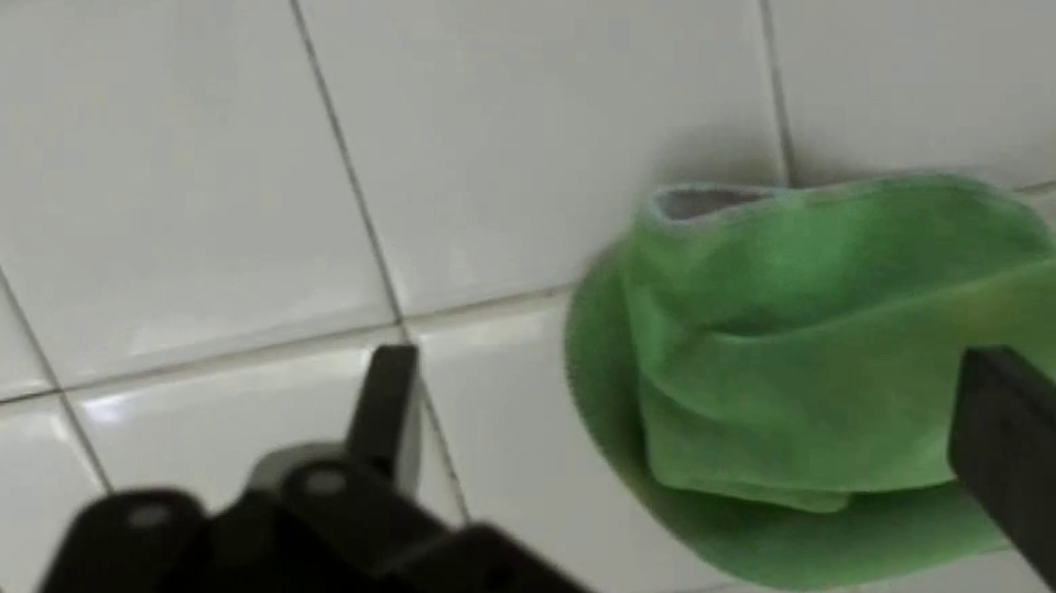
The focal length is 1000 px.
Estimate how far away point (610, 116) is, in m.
0.25
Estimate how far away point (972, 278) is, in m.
0.24
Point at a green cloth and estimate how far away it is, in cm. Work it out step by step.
Pixel: (787, 306)
Opposite edges: (854, 184), (873, 579)
Span in the image = √((873 - 854)² + (579 - 184)²) = 395 px
Actual span ≈ 10.3 cm
Depth = focal length × actual span / span in the image = 1000 × 10.3 / 395 = 26.1 cm
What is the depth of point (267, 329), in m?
0.29
